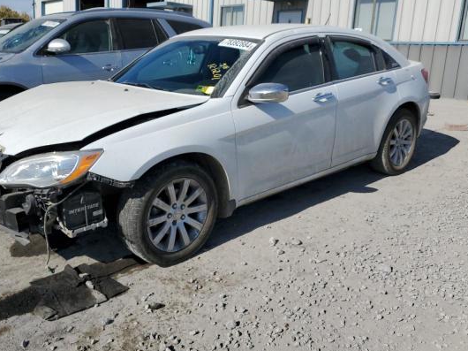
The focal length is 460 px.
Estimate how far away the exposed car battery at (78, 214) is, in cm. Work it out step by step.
Endpoints: (56, 220), (103, 204)
Actual span: about 31.2 cm
Span in the image = sqrt((103 - 56)^2 + (220 - 204)^2) = 50 px
Depth = focal length * actual span / span in the image = 460 * 31.2 / 50 = 287.0 cm
